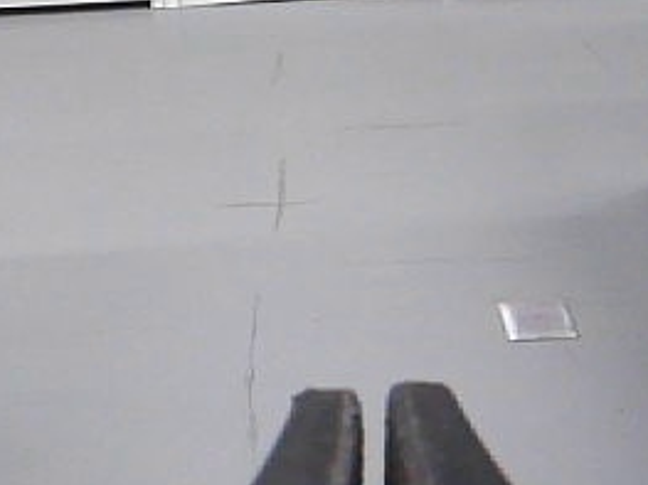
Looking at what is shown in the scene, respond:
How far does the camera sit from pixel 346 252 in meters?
2.286

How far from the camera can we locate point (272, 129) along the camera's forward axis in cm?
288.0

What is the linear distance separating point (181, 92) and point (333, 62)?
433 millimetres

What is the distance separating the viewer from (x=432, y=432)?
107 millimetres

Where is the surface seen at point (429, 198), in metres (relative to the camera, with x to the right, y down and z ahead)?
(0.215, -0.091, 2.489)

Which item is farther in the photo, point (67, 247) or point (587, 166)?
point (587, 166)

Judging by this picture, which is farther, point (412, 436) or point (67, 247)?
point (67, 247)

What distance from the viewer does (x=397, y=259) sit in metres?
2.253

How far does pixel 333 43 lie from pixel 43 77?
81.2 centimetres

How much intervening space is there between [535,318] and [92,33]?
2125mm

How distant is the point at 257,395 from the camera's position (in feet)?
6.151

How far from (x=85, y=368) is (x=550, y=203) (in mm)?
989

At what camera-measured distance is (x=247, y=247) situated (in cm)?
233.1

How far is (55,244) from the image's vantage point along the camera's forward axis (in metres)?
2.388

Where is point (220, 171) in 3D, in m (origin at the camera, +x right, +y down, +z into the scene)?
(-0.228, -0.157, 2.670)

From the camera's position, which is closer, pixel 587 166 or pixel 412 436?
pixel 412 436

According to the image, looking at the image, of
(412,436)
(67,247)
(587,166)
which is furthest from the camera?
(587,166)

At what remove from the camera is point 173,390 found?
74.92 inches

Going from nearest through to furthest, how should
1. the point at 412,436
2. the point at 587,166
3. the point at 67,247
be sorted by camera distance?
the point at 412,436 → the point at 67,247 → the point at 587,166

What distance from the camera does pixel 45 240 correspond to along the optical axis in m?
2.413

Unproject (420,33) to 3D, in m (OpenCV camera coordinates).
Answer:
(0.277, -0.611, 3.519)

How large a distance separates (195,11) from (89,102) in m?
0.845

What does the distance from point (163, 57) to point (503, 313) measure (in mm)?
1707
